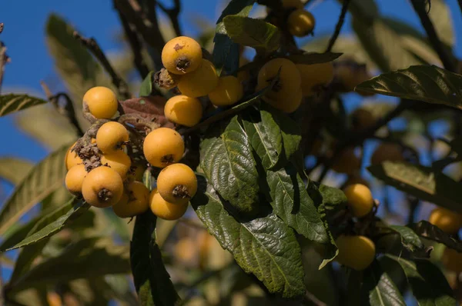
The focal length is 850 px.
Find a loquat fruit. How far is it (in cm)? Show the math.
Location: (102, 187)
Edges: (84, 198), (119, 176)
Size in the image = √((119 - 84)² + (198 - 176)²) = 41 px
True size ≈ 3.2 cm
Depth = focal length · true size / size in the image = 850 · 3.2 / 41 = 66.3 cm
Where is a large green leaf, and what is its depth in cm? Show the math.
Location: (78, 264)
Edges: (11, 284), (128, 250)
Size in the image = √((128 - 11)² + (284 - 250)²) = 122 px
True size ≈ 12.5 cm
Depth = focal length · true size / size in the image = 850 · 12.5 / 122 = 87.1 cm
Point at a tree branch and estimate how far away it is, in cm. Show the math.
Location: (134, 46)
Edges: (114, 1), (145, 76)
Size in the image = √((145 - 114)² + (76 - 1)²) = 81 px
True size ≈ 8.5 cm
Depth = focal length · true size / size in the image = 850 · 8.5 / 81 = 89.2 cm
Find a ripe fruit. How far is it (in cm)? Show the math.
Location: (283, 80)
Edges: (269, 98), (289, 60)
Size in the image = √((289 - 269)² + (98 - 60)²) = 43 px
True size ≈ 3.5 cm
Depth = focal length · true size / size in the image = 850 · 3.5 / 43 = 69.2 cm
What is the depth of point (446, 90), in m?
0.700
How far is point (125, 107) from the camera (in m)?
0.701
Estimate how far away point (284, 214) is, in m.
0.651
